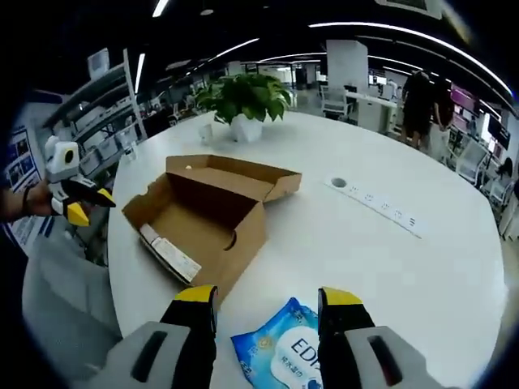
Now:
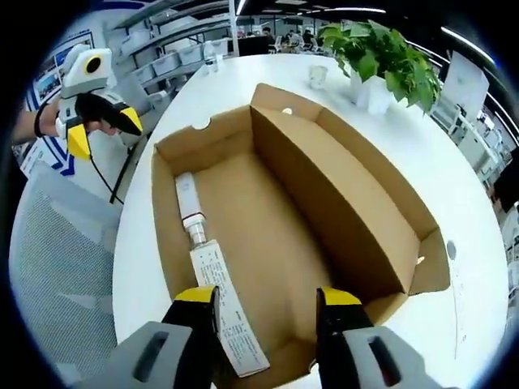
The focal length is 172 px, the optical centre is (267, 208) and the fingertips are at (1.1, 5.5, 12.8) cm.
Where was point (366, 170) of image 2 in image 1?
[243, 175]
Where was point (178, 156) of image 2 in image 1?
[137, 215]
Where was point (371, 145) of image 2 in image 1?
[245, 161]
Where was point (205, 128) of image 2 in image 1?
[147, 193]
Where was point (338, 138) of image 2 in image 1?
[224, 168]
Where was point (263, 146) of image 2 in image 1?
[181, 192]
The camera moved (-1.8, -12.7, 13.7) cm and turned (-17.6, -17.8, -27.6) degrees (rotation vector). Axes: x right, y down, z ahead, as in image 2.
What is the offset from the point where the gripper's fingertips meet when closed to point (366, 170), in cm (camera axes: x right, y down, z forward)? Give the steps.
Same point in image 1: (243, 175)
Lens distortion: too large to triangulate
Depth by eye ≈ 23.9 cm
Right of the camera ≈ 16.0 cm
Down from the camera ≈ -6.1 cm
Offset = (right, down, depth) − fingertips = (16.0, -6.1, 23.9) − (1.1, 5.5, 12.8) = (14.9, -11.6, 11.1) cm
Would closing now pinch that exact spot? no
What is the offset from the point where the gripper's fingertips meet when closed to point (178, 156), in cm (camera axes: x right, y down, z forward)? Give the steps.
Same point in image 1: (137, 215)
Lens distortion: too large to triangulate
Depth by eye ≈ 22.3 cm
Right of the camera ≈ -13.1 cm
Down from the camera ≈ -7.7 cm
Offset = (right, down, depth) − fingertips = (-13.1, -7.7, 22.3) − (1.1, 5.5, 12.8) = (-14.2, -13.2, 9.5) cm
Would closing now pinch that exact spot? no
